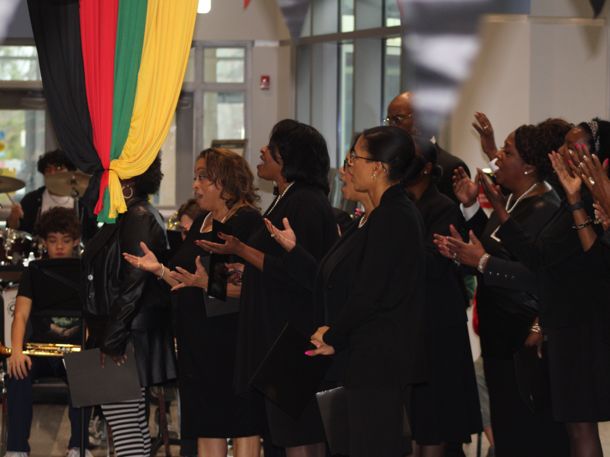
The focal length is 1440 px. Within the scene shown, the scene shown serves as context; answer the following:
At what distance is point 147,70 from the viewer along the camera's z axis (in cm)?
616

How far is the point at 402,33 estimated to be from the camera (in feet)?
48.8

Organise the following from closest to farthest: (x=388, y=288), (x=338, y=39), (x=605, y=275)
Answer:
(x=388, y=288) < (x=605, y=275) < (x=338, y=39)

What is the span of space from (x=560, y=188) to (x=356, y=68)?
29.4 feet

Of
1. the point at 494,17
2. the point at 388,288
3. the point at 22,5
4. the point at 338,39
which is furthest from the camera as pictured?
the point at 22,5

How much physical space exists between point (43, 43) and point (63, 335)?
2734 mm

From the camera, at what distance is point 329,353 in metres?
4.89

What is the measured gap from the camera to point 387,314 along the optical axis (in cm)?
466

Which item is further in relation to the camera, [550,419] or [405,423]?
[550,419]

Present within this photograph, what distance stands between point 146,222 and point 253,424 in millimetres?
1103

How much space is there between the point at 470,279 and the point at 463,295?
1197 millimetres

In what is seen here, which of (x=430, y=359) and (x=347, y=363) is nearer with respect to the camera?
(x=347, y=363)

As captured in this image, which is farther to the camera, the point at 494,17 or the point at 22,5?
the point at 22,5

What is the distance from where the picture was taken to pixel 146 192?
6.92m

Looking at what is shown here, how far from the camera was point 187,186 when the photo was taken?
63.6 ft

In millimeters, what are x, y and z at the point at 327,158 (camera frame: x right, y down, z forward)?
(95, -298, 6125)

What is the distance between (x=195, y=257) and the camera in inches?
250

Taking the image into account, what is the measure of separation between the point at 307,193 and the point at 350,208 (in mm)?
6523

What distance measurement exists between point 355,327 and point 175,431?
447 centimetres

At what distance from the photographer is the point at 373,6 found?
51.1 feet

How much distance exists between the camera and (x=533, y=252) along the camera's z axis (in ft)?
18.1

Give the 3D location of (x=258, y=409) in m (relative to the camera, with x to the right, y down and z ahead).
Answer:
(-0.20, 0.79, 6.24)

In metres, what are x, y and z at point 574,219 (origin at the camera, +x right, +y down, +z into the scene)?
(1.01, -0.03, 5.37)
